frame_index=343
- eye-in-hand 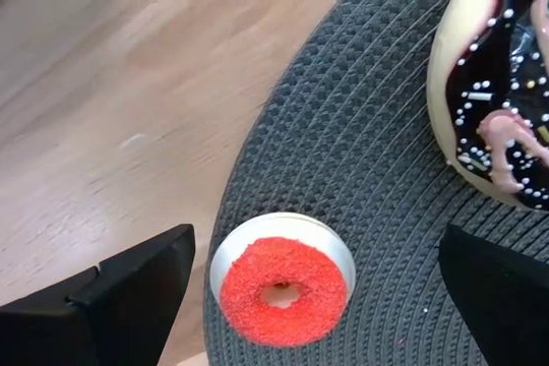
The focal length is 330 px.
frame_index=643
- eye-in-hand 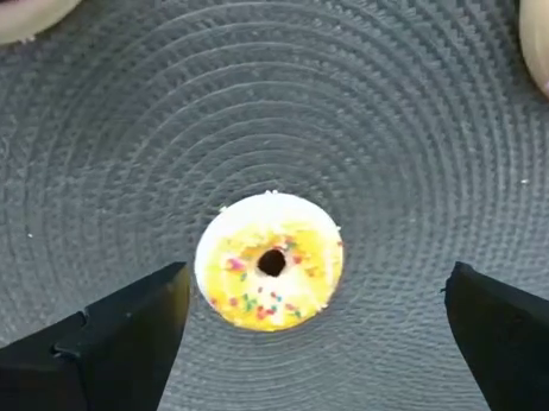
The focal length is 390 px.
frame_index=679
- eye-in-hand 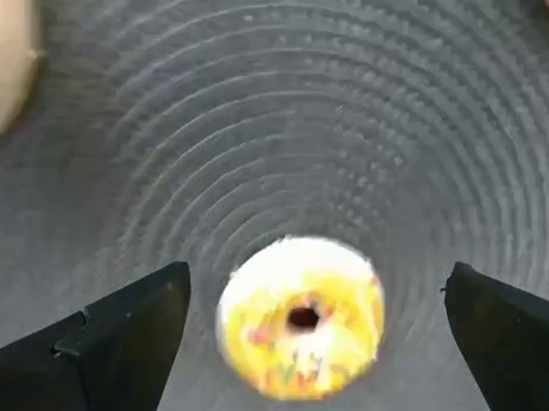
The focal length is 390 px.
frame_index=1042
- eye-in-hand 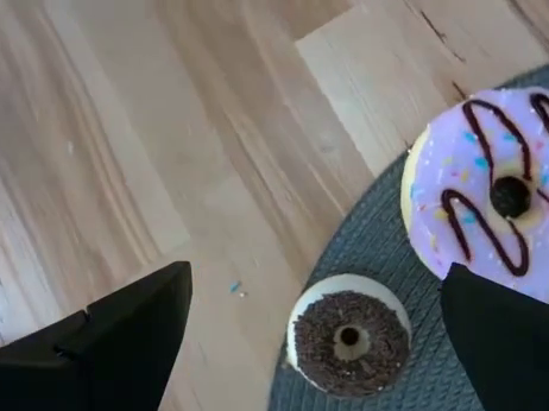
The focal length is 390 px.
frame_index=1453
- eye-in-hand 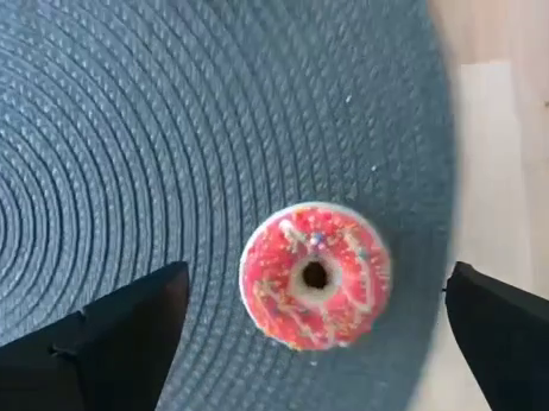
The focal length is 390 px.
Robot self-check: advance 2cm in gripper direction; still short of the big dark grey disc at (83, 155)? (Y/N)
Y
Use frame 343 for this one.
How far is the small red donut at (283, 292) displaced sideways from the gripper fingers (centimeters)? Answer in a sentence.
The left-right offset of the small red donut at (283, 292) with respect to the end effector is 1.2cm left.
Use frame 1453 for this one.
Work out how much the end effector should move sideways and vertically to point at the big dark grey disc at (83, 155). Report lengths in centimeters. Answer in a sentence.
To aim the arm at the big dark grey disc at (83, 155), jog it 8.4cm left and 2.9cm up.
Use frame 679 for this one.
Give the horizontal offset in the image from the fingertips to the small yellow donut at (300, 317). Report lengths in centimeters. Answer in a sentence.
The side offset from the fingertips to the small yellow donut at (300, 317) works out to 0.7cm left.
